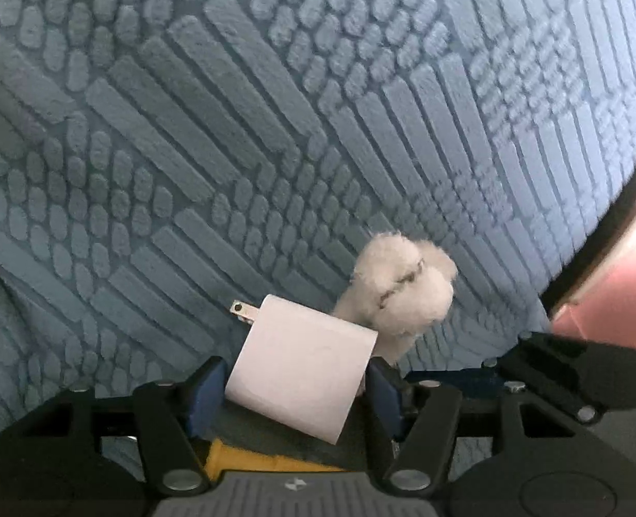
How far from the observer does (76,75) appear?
3.63 inches

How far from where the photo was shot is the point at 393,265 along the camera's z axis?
162 mm

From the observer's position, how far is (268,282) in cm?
16.8

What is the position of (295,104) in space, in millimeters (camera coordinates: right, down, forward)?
(-7, -54, 128)

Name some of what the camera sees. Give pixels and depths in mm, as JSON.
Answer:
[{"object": "plush blue blanket", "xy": [298, 106], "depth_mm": 129}]

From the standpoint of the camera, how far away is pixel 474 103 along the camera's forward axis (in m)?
0.145

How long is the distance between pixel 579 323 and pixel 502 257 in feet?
0.374

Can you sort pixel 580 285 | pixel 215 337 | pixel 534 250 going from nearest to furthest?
pixel 215 337, pixel 534 250, pixel 580 285

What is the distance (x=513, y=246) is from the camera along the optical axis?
0.686 feet

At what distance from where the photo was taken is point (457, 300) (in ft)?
0.717

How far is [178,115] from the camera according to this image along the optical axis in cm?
11.5

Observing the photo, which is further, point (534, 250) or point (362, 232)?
point (534, 250)

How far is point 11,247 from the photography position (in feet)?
0.344

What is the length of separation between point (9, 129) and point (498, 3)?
0.180 metres

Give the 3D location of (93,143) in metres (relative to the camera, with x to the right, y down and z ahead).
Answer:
(-0.072, -0.038, 0.106)

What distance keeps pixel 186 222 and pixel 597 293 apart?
0.281 m

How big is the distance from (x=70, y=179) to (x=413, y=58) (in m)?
0.128

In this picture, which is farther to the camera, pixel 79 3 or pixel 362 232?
pixel 362 232
